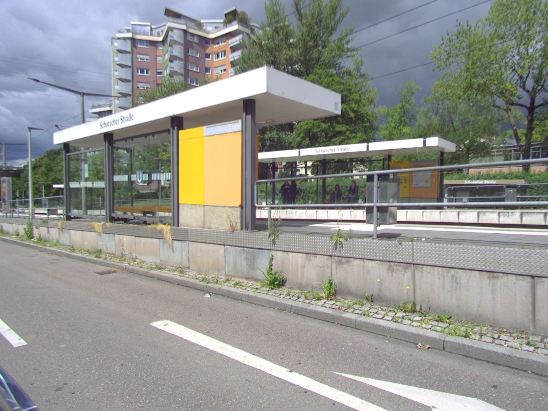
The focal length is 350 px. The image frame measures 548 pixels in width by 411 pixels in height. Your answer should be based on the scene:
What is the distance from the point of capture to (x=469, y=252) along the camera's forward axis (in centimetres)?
381

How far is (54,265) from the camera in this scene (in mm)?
9430

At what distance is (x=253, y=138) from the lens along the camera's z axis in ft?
20.3

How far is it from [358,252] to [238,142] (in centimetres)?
298

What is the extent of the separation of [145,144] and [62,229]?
4.25 m

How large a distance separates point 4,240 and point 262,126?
16.2 meters

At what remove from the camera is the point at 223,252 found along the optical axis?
6.64m

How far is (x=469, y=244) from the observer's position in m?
3.84

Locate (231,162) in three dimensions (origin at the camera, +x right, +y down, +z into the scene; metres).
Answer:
(-0.80, -0.78, 6.53)

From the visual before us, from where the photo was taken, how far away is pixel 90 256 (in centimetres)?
1001

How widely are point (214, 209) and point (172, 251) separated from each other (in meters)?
1.73

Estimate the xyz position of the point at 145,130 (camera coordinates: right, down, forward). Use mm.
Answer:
(-3487, -1980, 9527)

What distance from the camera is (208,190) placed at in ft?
22.9

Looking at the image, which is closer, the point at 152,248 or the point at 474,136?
the point at 152,248

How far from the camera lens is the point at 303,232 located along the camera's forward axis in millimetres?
5798

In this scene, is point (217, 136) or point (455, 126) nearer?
point (217, 136)

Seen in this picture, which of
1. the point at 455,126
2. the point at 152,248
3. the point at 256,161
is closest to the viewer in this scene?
the point at 256,161

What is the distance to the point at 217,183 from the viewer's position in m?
6.76

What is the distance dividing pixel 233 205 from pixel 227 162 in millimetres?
793

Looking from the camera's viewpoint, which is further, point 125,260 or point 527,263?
point 125,260

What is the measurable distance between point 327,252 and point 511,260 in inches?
89.2

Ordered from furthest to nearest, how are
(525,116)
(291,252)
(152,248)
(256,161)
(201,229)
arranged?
(525,116)
(152,248)
(201,229)
(256,161)
(291,252)

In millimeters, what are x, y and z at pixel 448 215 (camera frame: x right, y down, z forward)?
(6081, 355, 12152)
